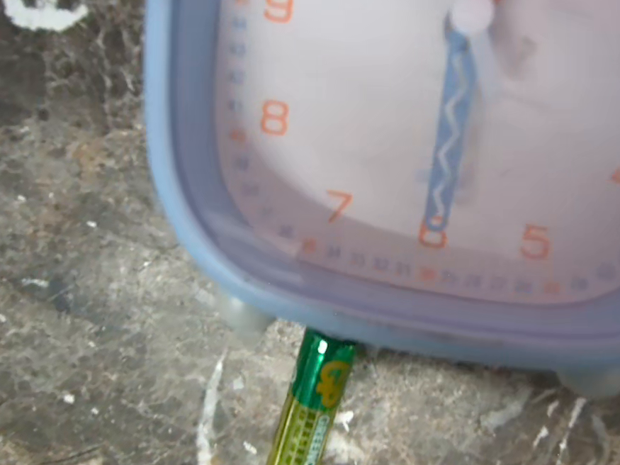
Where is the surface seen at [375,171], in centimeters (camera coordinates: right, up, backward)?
(1.1, 0.9, -7.6)

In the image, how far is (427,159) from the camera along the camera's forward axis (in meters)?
0.07

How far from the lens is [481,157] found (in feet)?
0.23

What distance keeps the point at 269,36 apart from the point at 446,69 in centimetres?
2.8

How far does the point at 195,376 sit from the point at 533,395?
92 millimetres

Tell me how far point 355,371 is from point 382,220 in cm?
6.2

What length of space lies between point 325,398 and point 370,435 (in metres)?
0.03

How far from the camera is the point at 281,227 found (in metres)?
0.08

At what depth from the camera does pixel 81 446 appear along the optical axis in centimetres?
15.3

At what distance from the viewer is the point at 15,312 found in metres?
0.15

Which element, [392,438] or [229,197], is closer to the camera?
[229,197]

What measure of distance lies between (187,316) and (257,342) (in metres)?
0.02

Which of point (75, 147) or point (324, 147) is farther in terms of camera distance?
point (75, 147)

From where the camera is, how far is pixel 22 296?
14.4 cm

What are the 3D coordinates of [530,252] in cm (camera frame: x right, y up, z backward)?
(3.5, -0.3, -7.2)

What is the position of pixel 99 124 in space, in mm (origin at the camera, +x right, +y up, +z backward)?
(-51, 25, -126)

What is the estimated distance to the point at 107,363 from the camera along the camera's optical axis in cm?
14.4

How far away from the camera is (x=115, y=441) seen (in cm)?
15.0

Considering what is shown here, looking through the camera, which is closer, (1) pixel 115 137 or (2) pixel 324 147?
(2) pixel 324 147

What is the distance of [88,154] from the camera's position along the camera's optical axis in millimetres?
129

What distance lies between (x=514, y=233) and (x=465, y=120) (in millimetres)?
18
